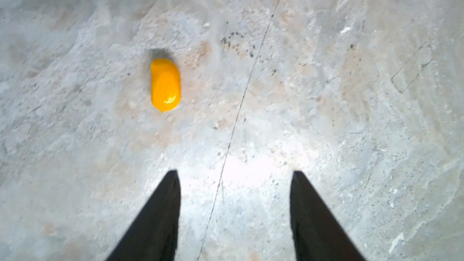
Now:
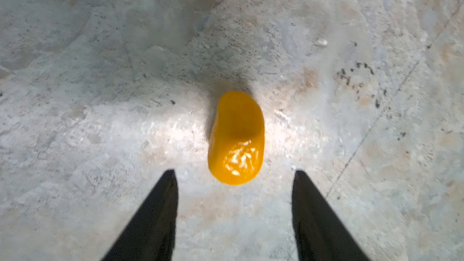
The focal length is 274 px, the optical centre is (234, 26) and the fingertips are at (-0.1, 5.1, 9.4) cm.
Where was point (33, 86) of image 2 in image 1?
[51, 78]
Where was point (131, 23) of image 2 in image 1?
[99, 34]
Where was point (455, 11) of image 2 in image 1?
out of view
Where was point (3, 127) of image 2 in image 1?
[37, 104]
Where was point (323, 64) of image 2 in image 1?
[211, 37]
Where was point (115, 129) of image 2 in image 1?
[98, 95]
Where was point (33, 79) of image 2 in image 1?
[51, 74]
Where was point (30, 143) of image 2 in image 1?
[52, 111]
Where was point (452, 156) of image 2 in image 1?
[313, 80]
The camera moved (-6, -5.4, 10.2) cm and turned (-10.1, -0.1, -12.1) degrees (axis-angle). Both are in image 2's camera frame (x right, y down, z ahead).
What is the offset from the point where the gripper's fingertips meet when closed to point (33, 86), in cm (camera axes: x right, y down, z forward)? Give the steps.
Same point in image 1: (51, 78)
Lens distortion: small
With the camera's turn undone = (51, 78) rotated by (10.1, 0.1, 12.1) degrees = (51, -10)
Parallax in y = -10 - 86 = -96 px
Pixels from centre = -10 - 26 = -36 px
Depth = (focal length * move down - pixels from centre * move ahead) / parallax = (274 * (-5.4) - (-36) * 10.2) / (-96) = (-1479.6 - (-367.2)) / (-96) = -1112.4 / (-96) = 11.6 cm
Right of the camera = (x - centre x) * depth / focal length = (33 - 234) * 11.6 / 274 = -8.5 cm
Down from the camera = (y - centre y) * depth / focal length = (86 - 26) * 11.6 / 274 = 2.5 cm
From the fingertips = (right, down, depth) - fingertips = (-8.5, 2.5, 11.6) - (-0.1, 5.1, 9.4) = (-8.4, -2.6, 2.2) cm
Would closing now pinch that exact spot? no
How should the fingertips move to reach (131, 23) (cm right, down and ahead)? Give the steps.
Same point in image 1: (99, 34)
Lens distortion: small
With the camera's turn undone = (99, 34) rotated by (10.1, 0.1, 12.1) degrees = (103, -43)
Parallax in y = -43 - 23 = -66 px
Pixels from centre = -43 - 26 = -69 px
Depth = (focal length * move down - pixels from centre * move ahead) / parallax = (274 * (-5.4) - (-69) * 10.2) / (-66) = (-1479.6 - (-703.8)) / (-66) = -775.8 / (-66) = 11.8 cm
Right of the camera = (x - centre x) * depth / focal length = (131 - 234) * 11.8 / 274 = -4.4 cm
Down from the camera = (y - centre y) * depth / focal length = (23 - 26) * 11.8 / 274 = -0.1 cm
From the fingertips = (right, down, depth) - fingertips = (-4.4, -0.1, 11.8) - (-0.1, 5.1, 9.4) = (-4.3, -5.2, 2.4) cm
Would closing now pinch that exact spot? no
